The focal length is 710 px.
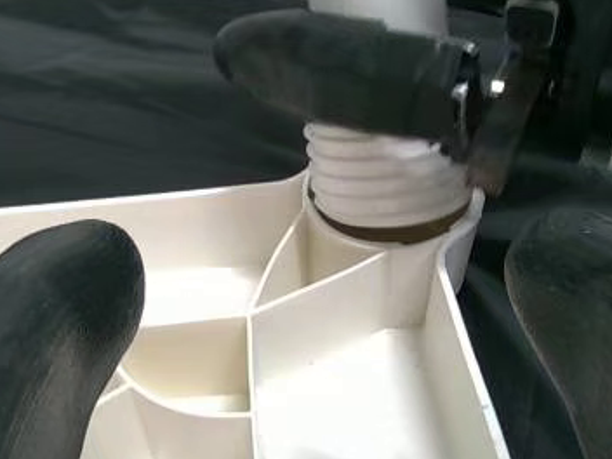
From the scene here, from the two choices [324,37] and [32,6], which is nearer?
[324,37]

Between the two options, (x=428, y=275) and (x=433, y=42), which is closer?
(x=433, y=42)

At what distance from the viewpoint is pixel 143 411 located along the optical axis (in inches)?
6.74

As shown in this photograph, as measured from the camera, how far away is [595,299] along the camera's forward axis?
3.16 inches

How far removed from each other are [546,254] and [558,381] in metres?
0.02

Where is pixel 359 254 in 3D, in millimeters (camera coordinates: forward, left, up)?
(199, -15, -7)

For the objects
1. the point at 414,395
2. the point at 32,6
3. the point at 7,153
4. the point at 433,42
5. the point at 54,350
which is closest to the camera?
the point at 54,350

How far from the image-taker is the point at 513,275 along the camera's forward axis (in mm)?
100

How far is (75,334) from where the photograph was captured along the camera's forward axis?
0.07m

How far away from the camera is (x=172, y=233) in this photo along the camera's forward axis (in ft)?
0.73

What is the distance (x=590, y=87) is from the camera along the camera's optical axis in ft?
0.52

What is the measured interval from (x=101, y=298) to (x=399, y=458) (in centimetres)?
11.5

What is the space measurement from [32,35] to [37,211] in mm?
169

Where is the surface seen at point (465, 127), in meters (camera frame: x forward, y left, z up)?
(0.160, -0.036, 0.023)

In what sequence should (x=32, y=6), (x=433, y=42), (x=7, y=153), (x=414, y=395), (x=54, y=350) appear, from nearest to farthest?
(x=54, y=350)
(x=433, y=42)
(x=414, y=395)
(x=7, y=153)
(x=32, y=6)

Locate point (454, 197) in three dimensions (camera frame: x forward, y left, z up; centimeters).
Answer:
(19.3, -4.0, 0.9)

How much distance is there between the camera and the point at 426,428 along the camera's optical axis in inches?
7.15

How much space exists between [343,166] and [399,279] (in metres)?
0.04

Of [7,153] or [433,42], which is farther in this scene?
[7,153]

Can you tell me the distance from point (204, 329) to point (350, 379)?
4.3 cm

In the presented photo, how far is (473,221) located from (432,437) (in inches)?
2.41

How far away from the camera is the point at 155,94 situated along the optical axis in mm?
301

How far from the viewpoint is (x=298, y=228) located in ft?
0.69
